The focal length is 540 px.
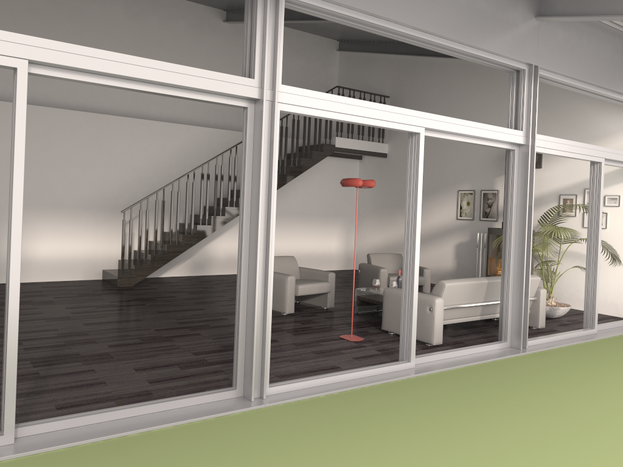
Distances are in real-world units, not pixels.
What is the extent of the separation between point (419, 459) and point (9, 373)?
241 cm

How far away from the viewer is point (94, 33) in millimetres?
10578

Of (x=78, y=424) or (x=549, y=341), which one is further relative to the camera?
(x=549, y=341)

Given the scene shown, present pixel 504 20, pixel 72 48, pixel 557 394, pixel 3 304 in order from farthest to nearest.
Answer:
pixel 3 304
pixel 504 20
pixel 557 394
pixel 72 48

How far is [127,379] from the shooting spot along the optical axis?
4357 millimetres

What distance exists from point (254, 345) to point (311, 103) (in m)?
1.87

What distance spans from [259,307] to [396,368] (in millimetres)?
1568

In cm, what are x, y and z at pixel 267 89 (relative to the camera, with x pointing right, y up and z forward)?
(-32, 90, 396)

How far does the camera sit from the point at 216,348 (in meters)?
5.39

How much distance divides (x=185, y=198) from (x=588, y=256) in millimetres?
6490

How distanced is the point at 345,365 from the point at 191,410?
1734mm

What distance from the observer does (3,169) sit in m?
8.89

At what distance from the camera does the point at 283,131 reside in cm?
1311

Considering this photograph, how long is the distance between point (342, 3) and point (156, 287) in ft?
21.0

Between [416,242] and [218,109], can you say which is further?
[218,109]

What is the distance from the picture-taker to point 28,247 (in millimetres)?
9133

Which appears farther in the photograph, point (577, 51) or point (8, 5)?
point (8, 5)

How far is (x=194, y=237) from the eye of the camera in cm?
977

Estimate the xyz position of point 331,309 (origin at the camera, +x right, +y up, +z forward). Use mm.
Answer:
(295, -1397, 7796)

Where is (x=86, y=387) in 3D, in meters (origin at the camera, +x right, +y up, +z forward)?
(-1.73, -1.34, 4.13)

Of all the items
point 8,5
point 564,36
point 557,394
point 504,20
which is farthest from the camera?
point 8,5

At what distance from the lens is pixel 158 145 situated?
34.0ft

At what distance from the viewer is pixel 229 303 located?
7.90 meters
